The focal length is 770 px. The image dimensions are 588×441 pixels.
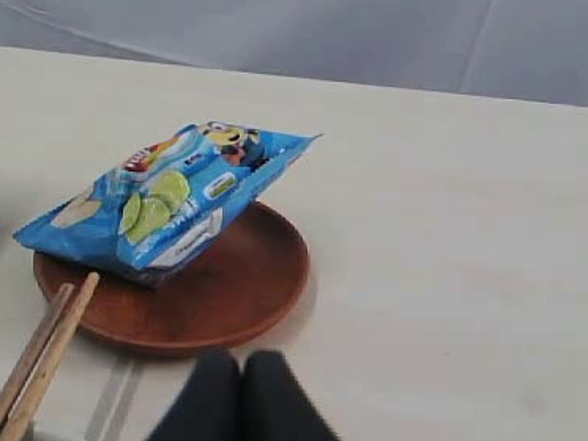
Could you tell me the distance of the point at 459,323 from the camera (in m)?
0.427

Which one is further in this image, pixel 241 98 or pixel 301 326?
pixel 241 98

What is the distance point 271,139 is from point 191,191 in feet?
0.201

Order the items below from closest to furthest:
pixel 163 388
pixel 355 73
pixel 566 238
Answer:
1. pixel 163 388
2. pixel 566 238
3. pixel 355 73

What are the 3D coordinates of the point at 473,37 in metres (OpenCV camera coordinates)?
(0.200, -0.206, 0.896)

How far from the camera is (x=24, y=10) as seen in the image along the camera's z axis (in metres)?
0.908

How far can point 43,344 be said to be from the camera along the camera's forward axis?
28.7 cm

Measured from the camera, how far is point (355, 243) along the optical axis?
18.92 inches

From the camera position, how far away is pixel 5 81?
62.3 centimetres

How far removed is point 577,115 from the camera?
67.7 centimetres

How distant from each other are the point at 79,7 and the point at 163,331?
2.075ft

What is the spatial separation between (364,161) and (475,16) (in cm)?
39.0

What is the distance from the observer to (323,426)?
0.308ft

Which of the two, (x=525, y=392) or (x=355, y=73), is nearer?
(x=525, y=392)

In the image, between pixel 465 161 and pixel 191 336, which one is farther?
pixel 465 161

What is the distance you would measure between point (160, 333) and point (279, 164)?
11.0 centimetres

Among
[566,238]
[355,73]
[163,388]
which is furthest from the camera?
[355,73]

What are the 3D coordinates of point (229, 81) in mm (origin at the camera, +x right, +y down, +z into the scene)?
(-56, -121, 670)

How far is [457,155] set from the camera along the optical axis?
593 mm

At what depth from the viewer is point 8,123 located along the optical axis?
1.851 ft

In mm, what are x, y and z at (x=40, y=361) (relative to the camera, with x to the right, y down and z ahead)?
(-93, 52, 279)

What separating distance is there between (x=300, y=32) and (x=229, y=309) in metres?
0.569

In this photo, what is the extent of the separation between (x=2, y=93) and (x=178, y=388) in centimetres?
34.9
